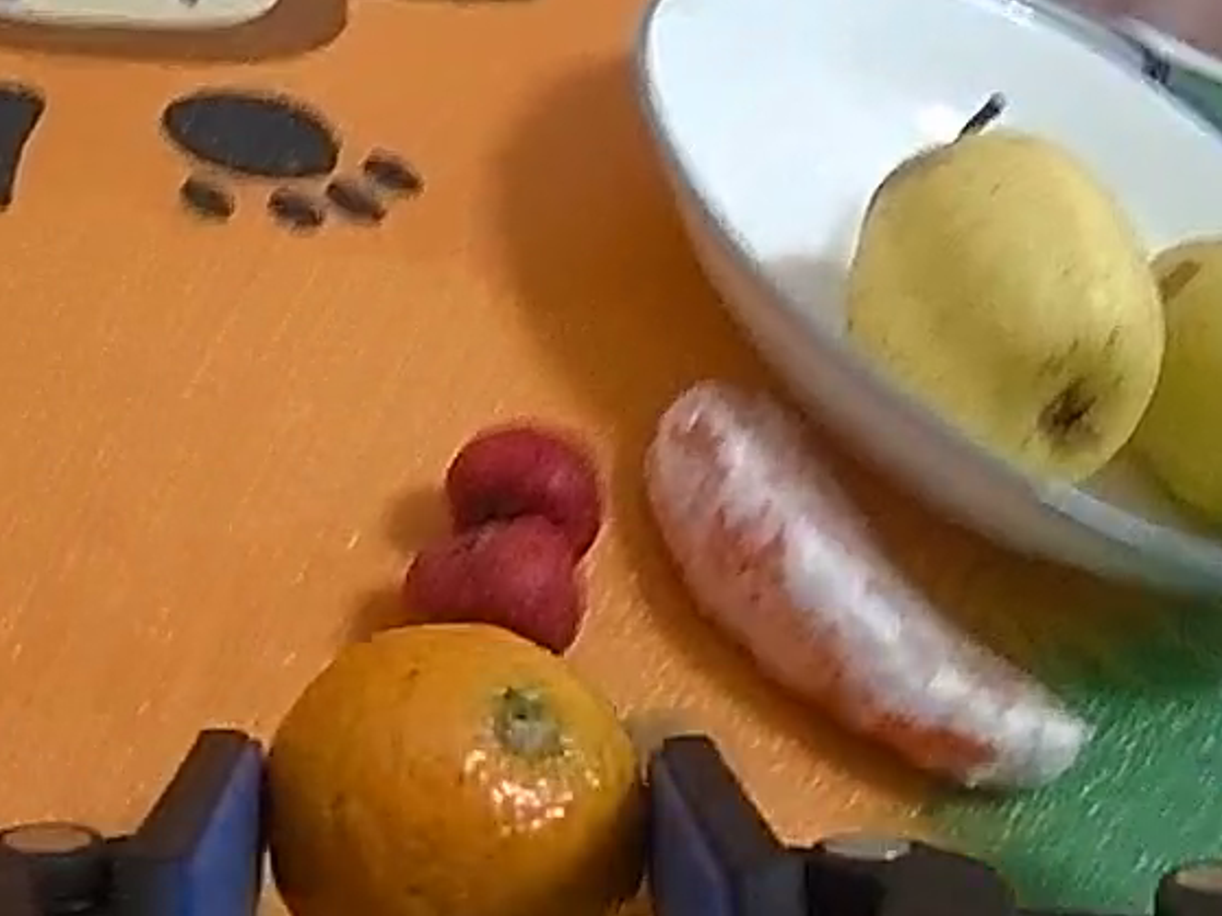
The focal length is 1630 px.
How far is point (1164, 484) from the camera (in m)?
0.319
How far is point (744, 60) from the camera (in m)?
0.360
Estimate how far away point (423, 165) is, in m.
0.344
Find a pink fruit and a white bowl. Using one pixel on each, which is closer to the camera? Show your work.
Pink fruit: at (506, 571), depth ≈ 23.3 cm
White bowl: at (799, 68), depth ≈ 37.7 cm
Depths: 23.3 < 37.7
Closer to the camera: pink fruit
